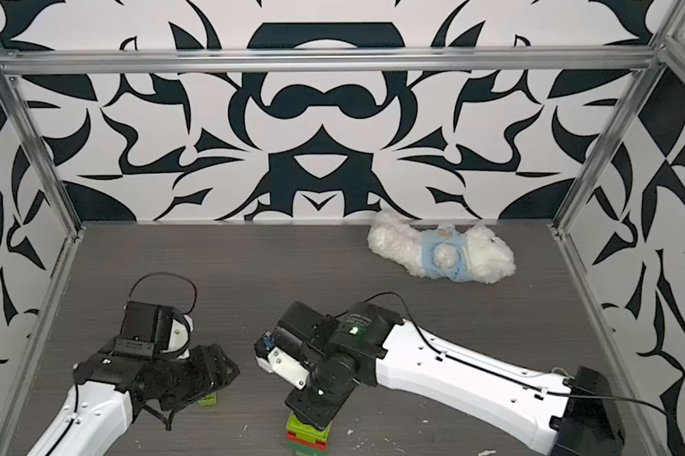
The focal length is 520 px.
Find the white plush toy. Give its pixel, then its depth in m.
(476, 254), 1.054 m
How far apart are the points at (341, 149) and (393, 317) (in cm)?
63.6
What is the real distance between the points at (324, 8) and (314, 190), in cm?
40.8
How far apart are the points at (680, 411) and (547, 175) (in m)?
0.547
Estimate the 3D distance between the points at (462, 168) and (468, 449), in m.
0.621
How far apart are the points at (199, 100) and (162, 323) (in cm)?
54.1
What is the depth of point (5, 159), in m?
1.027
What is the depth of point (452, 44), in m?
0.942
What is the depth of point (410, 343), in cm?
54.4
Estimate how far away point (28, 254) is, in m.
1.086
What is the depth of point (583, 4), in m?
0.895
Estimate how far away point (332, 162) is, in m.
1.152
